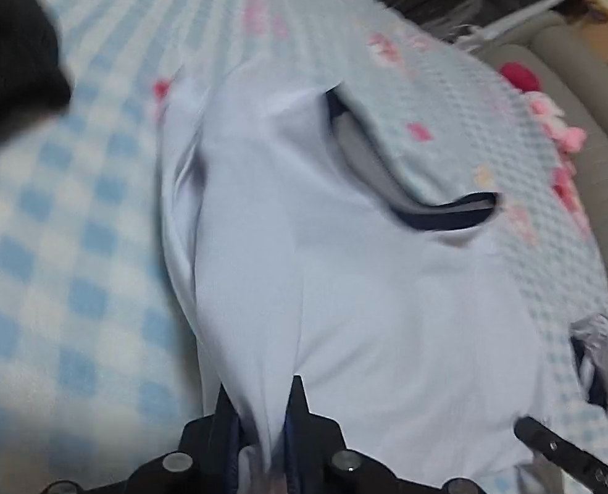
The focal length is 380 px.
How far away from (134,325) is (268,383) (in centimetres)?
5.4

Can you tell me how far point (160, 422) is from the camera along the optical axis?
0.111 m

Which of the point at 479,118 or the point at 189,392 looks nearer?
the point at 189,392

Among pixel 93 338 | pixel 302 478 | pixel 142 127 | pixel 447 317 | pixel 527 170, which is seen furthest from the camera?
pixel 527 170

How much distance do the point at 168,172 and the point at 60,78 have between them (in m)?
0.078

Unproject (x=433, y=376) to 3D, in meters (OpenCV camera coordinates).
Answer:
(0.075, 0.071, 0.199)

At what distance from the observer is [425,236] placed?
27.4 centimetres

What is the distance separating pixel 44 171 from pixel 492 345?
0.296 metres

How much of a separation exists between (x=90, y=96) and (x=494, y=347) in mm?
309

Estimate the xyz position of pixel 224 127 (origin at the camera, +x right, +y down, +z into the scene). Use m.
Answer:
(-0.040, -0.063, 0.190)

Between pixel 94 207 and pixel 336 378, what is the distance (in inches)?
5.08

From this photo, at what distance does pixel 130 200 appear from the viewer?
0.152m

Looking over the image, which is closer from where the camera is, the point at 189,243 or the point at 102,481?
the point at 102,481

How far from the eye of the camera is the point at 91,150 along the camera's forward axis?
0.153 meters

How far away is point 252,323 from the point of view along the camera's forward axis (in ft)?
0.412

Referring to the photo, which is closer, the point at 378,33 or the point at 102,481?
the point at 102,481

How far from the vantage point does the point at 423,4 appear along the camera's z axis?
1.717m

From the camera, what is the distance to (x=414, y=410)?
0.585ft

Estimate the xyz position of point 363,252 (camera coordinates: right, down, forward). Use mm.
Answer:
(35, 3, 219)

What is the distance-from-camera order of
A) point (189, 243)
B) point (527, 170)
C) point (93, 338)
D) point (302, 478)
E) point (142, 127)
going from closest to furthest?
1. point (302, 478)
2. point (93, 338)
3. point (189, 243)
4. point (142, 127)
5. point (527, 170)

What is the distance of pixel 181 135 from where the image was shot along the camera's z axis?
0.183 metres

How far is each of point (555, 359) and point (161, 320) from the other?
1.564ft

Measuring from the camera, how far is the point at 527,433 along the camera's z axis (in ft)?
0.726
